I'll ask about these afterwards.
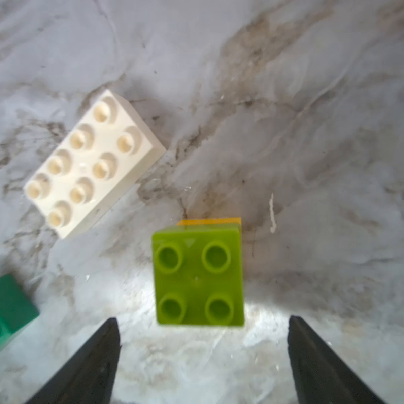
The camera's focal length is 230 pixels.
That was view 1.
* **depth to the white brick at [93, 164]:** 10.1 cm.
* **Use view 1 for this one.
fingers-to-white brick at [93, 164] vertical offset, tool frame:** Up: 5.6 cm.
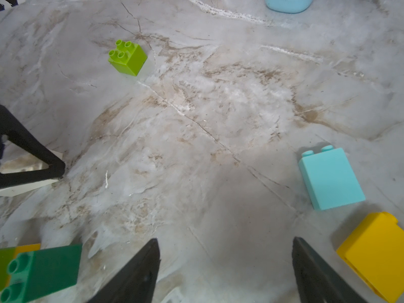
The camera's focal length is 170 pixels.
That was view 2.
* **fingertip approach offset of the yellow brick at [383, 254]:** 0.7 cm.
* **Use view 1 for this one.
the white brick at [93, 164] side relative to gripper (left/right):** Left.
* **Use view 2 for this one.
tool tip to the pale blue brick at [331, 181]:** 8.9 cm.
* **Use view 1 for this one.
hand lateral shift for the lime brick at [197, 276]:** Left: 0.3 cm.
